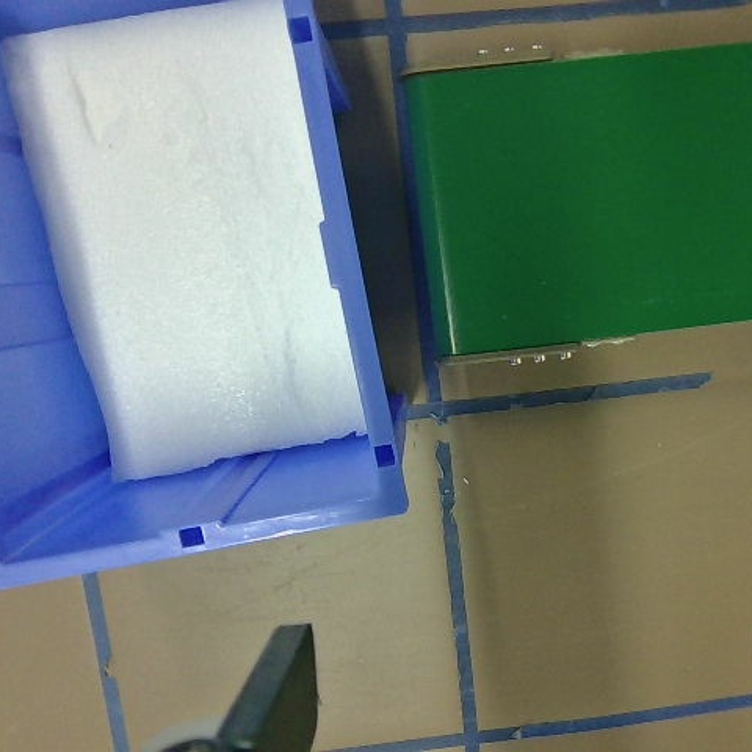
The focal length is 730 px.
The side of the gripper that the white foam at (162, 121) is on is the left.
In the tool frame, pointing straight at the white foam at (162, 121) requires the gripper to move up.
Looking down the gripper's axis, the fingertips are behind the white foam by 27 centimeters.
